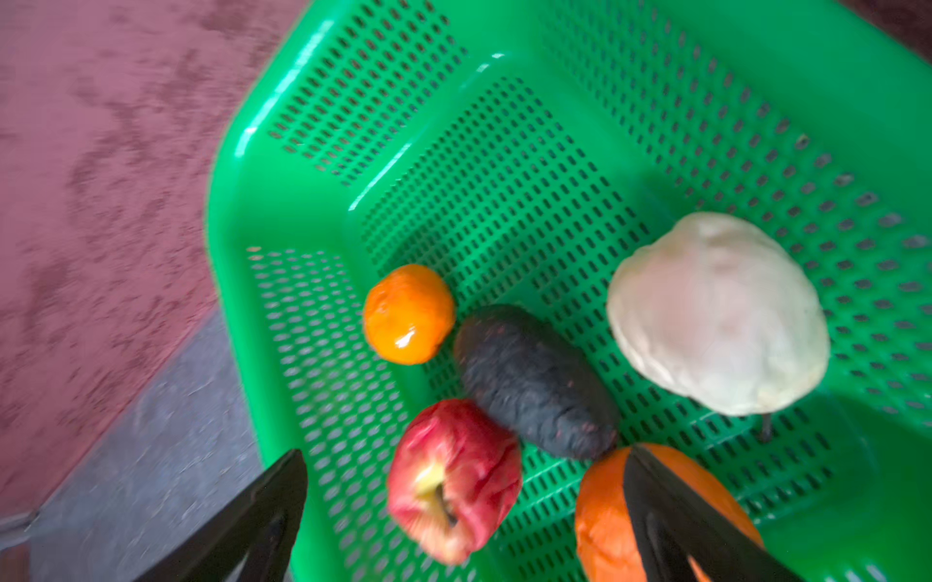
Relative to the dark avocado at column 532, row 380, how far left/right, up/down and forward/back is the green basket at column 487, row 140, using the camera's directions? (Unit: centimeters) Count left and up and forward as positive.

(+1.5, +13.8, +7.5)

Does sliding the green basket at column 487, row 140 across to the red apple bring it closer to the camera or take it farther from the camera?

closer

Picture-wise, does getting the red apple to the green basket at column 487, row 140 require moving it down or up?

up

